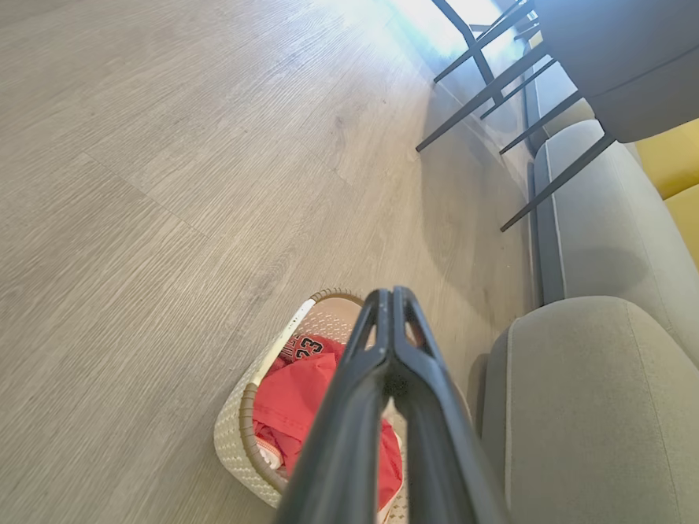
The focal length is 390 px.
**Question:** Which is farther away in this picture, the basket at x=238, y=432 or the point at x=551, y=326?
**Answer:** Comparing how far the basket at x=238, y=432 and the point at x=551, y=326 are from the camera, the farther is the point at x=551, y=326.

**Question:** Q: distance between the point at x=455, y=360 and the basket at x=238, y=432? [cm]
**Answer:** Going straight from the point at x=455, y=360 to the basket at x=238, y=432 covers 52.0 cm.

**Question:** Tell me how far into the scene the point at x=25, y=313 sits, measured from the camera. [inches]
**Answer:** Looking through the camera, the point at x=25, y=313 is about 16.4 in away.

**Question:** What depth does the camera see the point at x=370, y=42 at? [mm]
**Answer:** Measured from the camera, the point at x=370, y=42 is 1166 mm away.

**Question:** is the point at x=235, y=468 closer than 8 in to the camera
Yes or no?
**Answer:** no

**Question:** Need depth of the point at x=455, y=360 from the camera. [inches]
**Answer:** The distance from the camera to the point at x=455, y=360 is 30.4 in.

